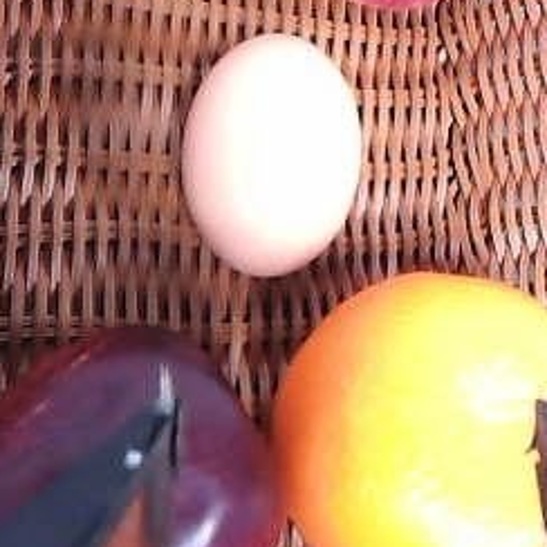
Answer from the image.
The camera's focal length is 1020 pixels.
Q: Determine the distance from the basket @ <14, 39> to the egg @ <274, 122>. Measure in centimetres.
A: Approximately 7.4 centimetres
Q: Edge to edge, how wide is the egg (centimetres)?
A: Approximately 4.3 centimetres
